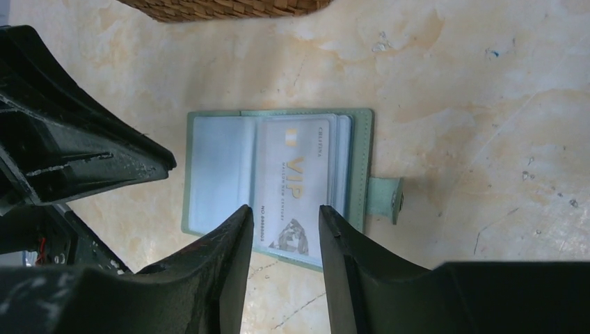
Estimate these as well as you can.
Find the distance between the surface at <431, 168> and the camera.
Estimated at 6.3 inches.
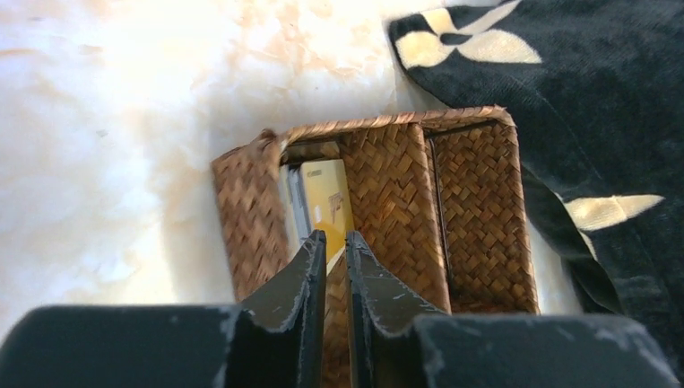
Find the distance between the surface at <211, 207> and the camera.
Estimated at 8.7 inches.
